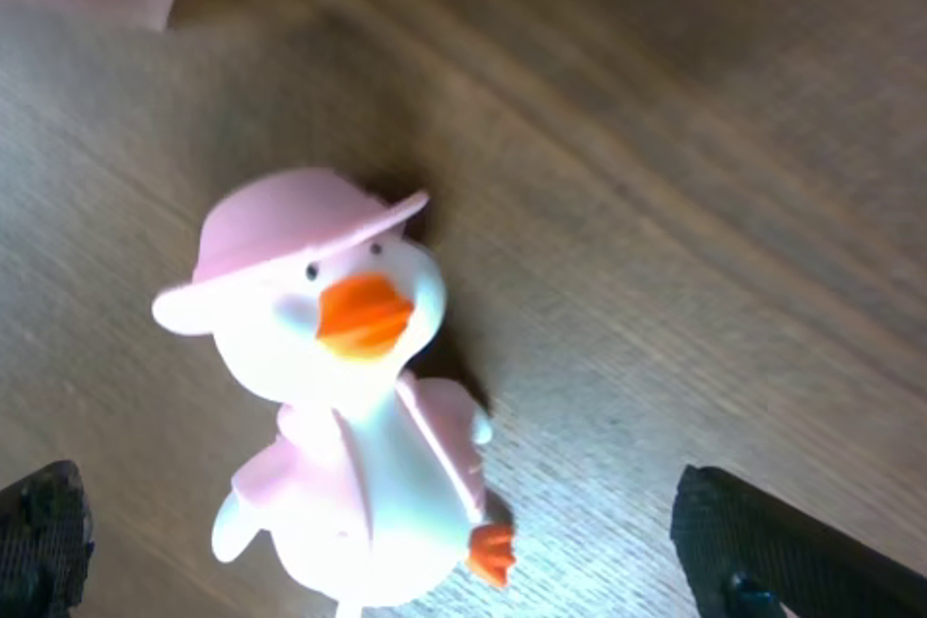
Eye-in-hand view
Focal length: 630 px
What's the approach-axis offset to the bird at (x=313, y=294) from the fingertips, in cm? Close to 4.0 centimeters.
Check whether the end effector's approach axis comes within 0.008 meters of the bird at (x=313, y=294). No
